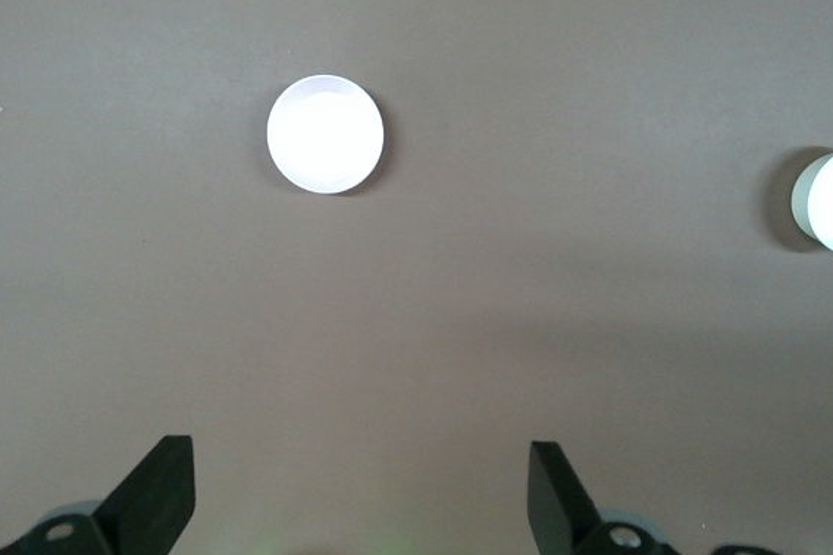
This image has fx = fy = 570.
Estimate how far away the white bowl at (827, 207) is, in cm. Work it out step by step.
Actual span ~ 9.7 cm
Opposite edges: (827, 156), (827, 247)
Span in the image = 247 - 156 = 91 px
Distance from the camera = focal length * actual span / span in the image = 570 * 9.7 / 91 = 60.8 cm
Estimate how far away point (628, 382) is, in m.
0.670
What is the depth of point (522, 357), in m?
0.666
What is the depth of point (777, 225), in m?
0.639
